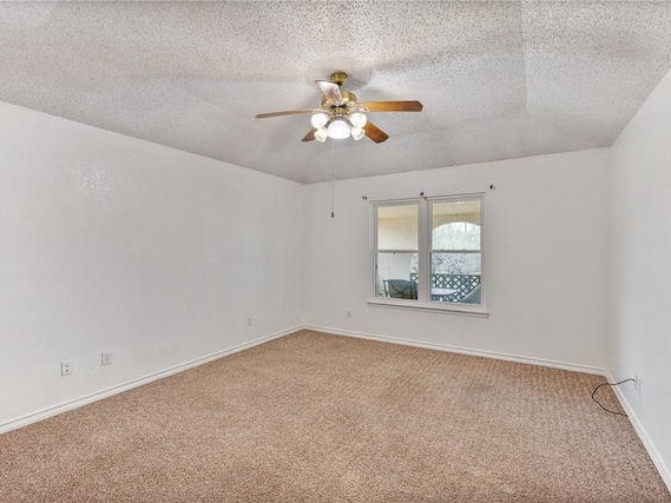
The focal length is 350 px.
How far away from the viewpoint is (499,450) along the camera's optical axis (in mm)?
2301

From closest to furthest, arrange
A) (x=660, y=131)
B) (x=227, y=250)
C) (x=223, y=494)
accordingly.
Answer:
(x=223, y=494)
(x=660, y=131)
(x=227, y=250)

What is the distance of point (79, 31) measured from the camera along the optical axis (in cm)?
197

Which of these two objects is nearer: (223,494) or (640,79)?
(223,494)

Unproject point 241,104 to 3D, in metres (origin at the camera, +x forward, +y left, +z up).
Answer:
(3.07, 0.85, 1.32)

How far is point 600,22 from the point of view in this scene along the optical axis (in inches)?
72.3

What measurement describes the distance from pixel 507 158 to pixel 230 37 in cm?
334

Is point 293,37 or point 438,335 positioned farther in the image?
point 438,335

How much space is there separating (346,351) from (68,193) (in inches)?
132

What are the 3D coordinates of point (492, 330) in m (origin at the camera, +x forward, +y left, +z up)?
(4.26, -1.90, -0.96)

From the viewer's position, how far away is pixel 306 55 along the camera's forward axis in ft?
7.51

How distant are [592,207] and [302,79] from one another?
326 centimetres

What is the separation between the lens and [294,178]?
5.25m

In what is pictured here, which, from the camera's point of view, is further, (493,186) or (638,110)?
(493,186)

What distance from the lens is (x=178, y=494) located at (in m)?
1.83

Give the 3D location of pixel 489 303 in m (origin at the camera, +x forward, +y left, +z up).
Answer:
(4.28, -1.88, -0.63)

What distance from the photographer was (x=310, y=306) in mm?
5560

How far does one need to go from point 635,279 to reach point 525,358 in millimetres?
1699

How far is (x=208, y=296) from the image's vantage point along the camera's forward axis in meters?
3.98

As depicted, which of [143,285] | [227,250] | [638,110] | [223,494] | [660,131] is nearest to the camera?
[223,494]

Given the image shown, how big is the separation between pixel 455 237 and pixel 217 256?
3.03m

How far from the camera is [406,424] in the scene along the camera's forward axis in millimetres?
2615

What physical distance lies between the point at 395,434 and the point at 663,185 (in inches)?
90.9
